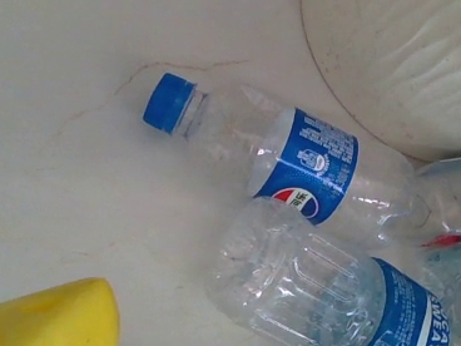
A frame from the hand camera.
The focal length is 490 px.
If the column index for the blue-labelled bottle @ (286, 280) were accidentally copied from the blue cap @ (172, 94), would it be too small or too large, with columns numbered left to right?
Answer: too small
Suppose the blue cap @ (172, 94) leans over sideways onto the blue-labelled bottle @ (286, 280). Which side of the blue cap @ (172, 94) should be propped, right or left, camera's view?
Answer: right
